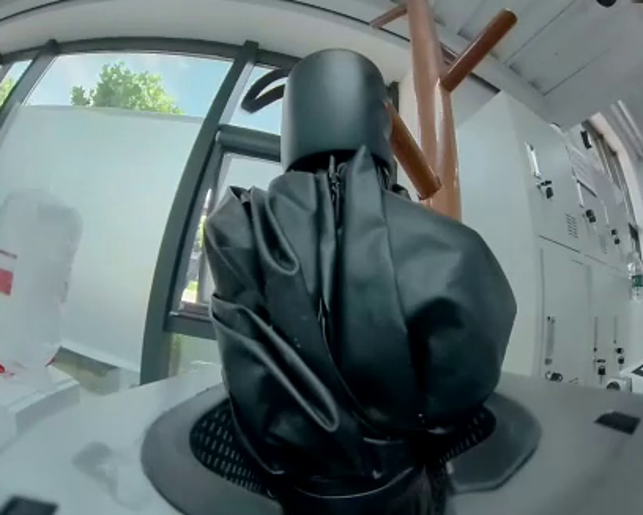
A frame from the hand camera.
Operator: Point to the umbrella.
Robot: (358, 311)
Operator: Camera-to-pixel (204, 175) range? Answer in centimetres.
Robot: 95.5 cm
Operator: For this photo, is pixel (421, 46) or pixel (460, 49) closer to the camera?
Robot: pixel (421, 46)
